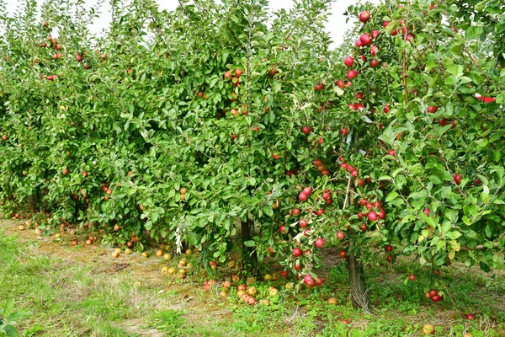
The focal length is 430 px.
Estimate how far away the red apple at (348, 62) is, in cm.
324.2
